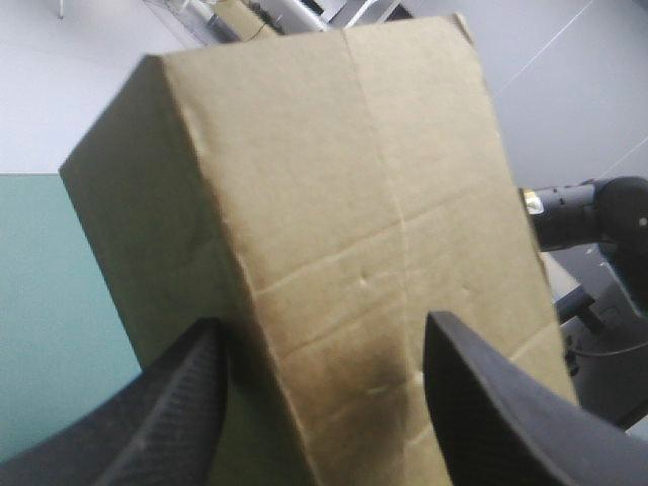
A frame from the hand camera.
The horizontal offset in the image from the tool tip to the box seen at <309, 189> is 0.004m left.
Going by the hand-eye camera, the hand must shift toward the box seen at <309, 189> up.
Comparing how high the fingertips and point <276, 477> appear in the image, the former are higher.
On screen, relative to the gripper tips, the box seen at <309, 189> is higher.
